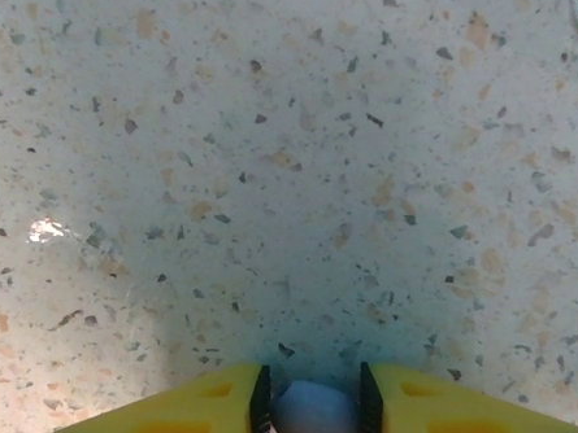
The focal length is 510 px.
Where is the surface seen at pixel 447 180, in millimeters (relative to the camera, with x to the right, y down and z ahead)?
(27, -6, 84)

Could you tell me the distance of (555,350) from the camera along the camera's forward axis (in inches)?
3.53

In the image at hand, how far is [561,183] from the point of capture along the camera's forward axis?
8.3cm

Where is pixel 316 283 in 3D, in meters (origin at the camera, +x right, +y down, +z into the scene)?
(0.005, 0.012, 0.090)

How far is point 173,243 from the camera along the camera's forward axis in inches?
3.55

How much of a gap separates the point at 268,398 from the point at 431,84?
0.198ft

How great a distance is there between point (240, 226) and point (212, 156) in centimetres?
1.3

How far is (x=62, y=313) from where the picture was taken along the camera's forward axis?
0.095m

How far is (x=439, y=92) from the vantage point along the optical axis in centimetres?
8.1

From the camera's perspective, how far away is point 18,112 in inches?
3.42

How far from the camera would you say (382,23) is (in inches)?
3.11

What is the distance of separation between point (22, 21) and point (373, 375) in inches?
3.21

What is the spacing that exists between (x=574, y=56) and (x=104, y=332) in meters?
0.094

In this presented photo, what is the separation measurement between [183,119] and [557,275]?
0.069 metres

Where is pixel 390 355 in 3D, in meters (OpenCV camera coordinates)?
(0.018, 0.025, 0.092)

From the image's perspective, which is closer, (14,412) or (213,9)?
(213,9)

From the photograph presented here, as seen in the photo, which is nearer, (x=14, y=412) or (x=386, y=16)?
(x=386, y=16)

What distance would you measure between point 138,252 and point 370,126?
46mm

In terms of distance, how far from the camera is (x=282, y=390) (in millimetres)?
95

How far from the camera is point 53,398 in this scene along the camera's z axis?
0.326 feet
